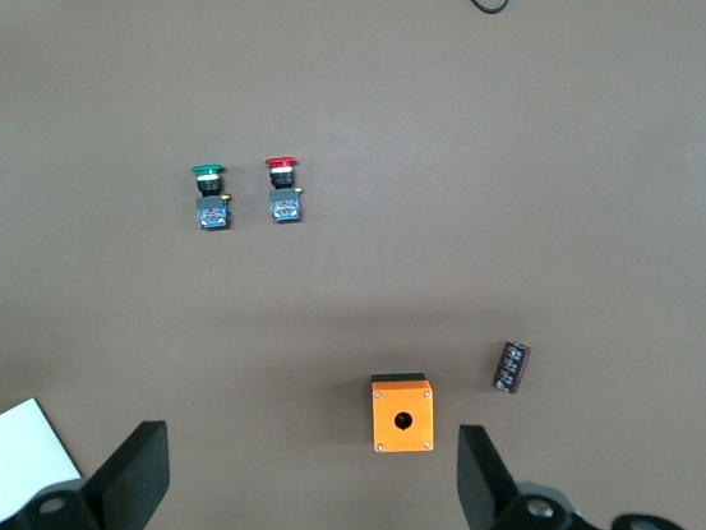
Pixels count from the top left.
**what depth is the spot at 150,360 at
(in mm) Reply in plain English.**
Looks like 657 mm.

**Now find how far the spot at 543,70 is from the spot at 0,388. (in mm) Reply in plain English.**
~829 mm

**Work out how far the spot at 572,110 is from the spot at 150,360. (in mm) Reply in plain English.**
The distance is about 640 mm.

